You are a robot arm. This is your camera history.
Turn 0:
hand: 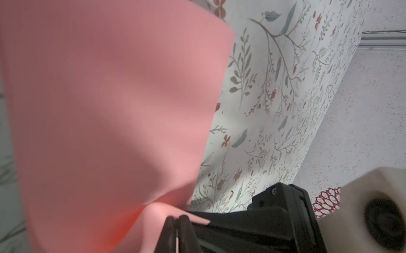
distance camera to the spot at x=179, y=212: 10.6 centimetres
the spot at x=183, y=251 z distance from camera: 6.5 centimetres
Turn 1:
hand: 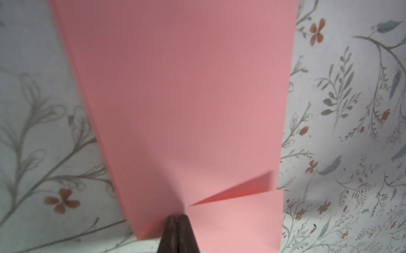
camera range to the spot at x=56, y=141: 5.3 centimetres
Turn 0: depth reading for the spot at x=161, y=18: 6.9 centimetres
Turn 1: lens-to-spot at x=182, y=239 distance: 7.1 centimetres
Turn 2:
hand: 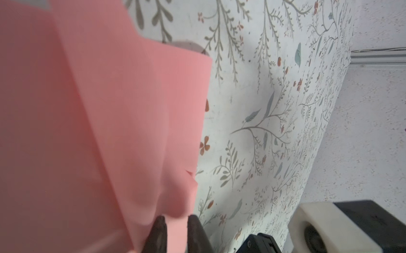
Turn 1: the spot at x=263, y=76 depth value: 9.1 centimetres
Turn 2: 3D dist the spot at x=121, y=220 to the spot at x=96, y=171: 2.8 centimetres
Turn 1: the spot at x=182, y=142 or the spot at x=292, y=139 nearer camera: the spot at x=182, y=142
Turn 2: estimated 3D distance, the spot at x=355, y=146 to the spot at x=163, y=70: 78.0 centimetres
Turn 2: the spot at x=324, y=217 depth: 10.2 centimetres
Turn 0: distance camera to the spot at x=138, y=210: 9.1 centimetres
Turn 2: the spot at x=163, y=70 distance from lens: 6.9 centimetres
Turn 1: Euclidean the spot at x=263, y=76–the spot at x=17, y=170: 11.4 centimetres
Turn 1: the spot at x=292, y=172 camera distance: 13.3 centimetres
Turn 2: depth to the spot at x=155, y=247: 6.5 centimetres
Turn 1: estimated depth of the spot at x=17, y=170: 5.0 centimetres
